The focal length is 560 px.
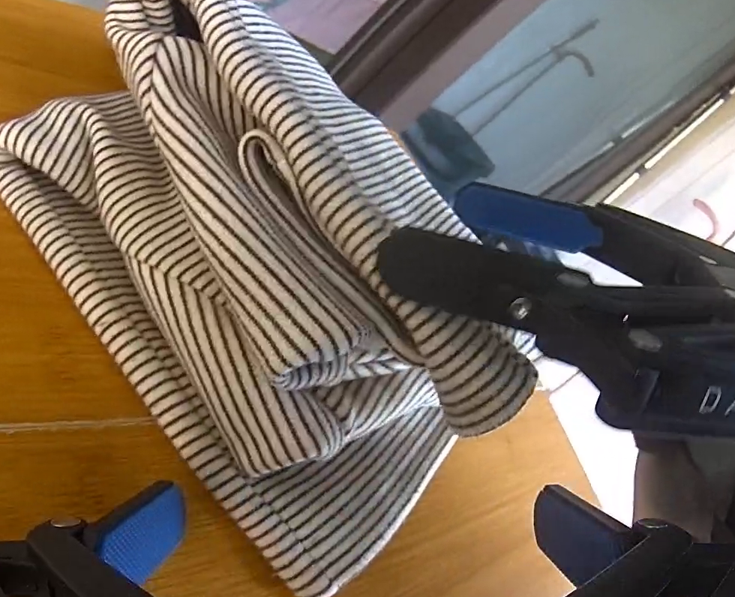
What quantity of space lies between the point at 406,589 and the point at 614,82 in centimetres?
148.6

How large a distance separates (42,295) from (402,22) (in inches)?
27.95

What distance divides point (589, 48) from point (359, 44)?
90.0 cm

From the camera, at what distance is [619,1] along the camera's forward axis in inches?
49.86

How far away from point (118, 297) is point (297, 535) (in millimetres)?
92

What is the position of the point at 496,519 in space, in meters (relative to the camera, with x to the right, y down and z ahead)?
(0.065, 0.109, 0.260)

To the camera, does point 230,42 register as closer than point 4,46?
Yes

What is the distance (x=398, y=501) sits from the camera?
18.6cm

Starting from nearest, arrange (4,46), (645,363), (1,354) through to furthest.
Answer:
(645,363)
(1,354)
(4,46)

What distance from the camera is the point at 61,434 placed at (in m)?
0.136

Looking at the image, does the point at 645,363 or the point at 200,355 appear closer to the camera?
the point at 645,363

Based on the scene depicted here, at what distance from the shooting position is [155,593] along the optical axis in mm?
126

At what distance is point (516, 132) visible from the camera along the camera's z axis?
148.0 cm

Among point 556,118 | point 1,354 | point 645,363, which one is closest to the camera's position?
point 645,363

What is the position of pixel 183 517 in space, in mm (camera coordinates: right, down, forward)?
(-46, 54, 127)

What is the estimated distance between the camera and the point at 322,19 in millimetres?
1282

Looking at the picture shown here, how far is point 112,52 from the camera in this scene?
265mm

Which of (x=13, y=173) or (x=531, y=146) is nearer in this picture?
(x=13, y=173)

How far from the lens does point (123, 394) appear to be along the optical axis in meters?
0.159

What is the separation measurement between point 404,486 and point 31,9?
1.004 ft

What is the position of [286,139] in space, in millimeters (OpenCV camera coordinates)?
(-22, -44, 151)

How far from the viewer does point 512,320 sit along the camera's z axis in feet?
0.422

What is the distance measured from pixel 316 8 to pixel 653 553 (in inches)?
55.12
